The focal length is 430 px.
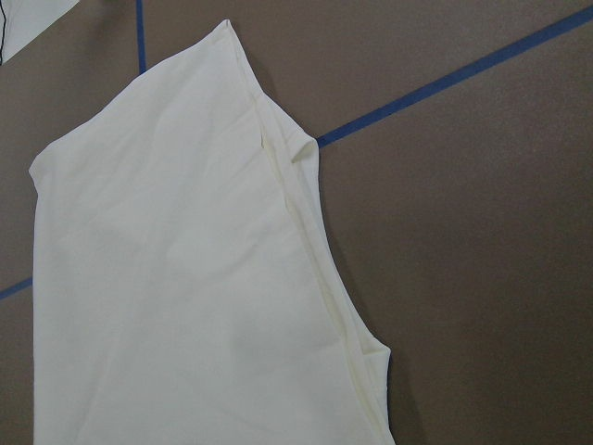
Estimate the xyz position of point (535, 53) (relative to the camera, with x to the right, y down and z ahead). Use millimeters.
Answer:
(156, -110, 281)

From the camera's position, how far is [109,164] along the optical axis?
44.9 centimetres

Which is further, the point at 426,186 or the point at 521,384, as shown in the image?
the point at 426,186

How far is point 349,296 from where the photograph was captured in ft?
0.96

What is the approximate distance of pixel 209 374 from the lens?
321mm

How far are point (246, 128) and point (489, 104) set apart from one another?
0.20 metres

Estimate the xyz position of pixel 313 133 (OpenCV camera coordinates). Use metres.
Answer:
(0.013, -0.071, 0.348)

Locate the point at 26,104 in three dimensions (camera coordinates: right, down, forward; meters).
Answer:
(-0.380, -0.164, 0.598)

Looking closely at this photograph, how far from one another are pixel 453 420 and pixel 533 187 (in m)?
0.14

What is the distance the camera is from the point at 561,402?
0.22 m

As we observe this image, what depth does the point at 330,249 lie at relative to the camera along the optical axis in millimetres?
310

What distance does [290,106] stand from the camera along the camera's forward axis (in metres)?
0.37

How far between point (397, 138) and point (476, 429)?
0.626 feet

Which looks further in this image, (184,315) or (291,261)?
(184,315)

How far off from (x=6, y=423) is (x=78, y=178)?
0.25 metres

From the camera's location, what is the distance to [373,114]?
1.069 feet

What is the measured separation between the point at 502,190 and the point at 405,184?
0.201 feet

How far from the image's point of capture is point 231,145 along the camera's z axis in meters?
0.39

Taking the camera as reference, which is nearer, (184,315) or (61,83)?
(184,315)

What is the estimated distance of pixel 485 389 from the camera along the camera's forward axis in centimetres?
23.7

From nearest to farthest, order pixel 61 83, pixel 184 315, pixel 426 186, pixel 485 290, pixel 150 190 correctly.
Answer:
pixel 485 290
pixel 426 186
pixel 184 315
pixel 150 190
pixel 61 83

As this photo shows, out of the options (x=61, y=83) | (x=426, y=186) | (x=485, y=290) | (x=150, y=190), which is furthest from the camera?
(x=61, y=83)

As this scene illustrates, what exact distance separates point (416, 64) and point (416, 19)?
0.135 ft
